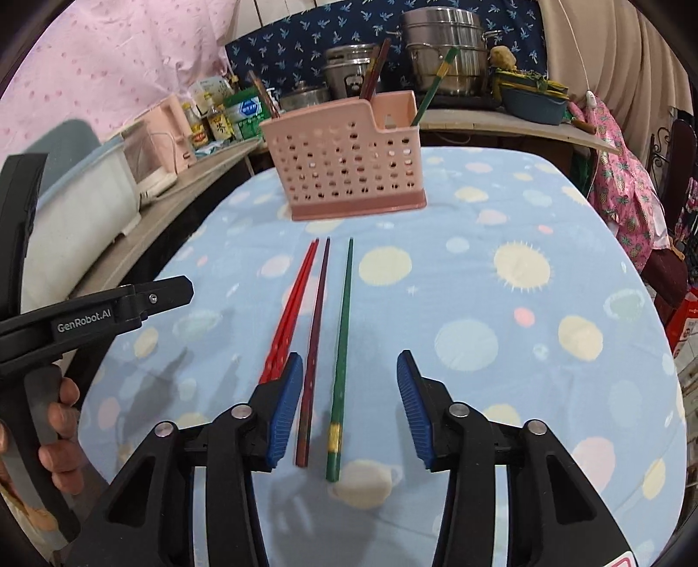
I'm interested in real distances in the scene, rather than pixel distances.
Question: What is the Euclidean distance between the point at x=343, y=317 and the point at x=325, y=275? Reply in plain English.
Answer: Straight-line distance, the point at x=343, y=317 to the point at x=325, y=275: 60 mm.

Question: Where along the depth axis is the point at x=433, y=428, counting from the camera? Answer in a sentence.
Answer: In camera coordinates, the point at x=433, y=428 has a depth of 71 mm.

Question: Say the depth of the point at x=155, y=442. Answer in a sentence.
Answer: Measured from the camera, the point at x=155, y=442 is 54 mm away.

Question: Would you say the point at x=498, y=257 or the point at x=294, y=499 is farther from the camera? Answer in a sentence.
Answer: Of the pair the point at x=498, y=257 and the point at x=294, y=499, the one farther out is the point at x=498, y=257.

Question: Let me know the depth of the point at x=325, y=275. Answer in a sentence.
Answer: The point at x=325, y=275 appears at a camera distance of 270 mm.

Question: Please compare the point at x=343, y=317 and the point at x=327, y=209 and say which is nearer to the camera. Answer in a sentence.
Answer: In this photo, of the point at x=343, y=317 and the point at x=327, y=209, the one closer to the camera is the point at x=343, y=317.

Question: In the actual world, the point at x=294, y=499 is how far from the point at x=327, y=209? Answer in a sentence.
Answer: The point at x=294, y=499 and the point at x=327, y=209 sit about 319 mm from each other.

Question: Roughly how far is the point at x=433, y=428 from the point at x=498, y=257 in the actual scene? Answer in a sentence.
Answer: The real-world distance between the point at x=433, y=428 and the point at x=498, y=257 is approximately 220 mm.

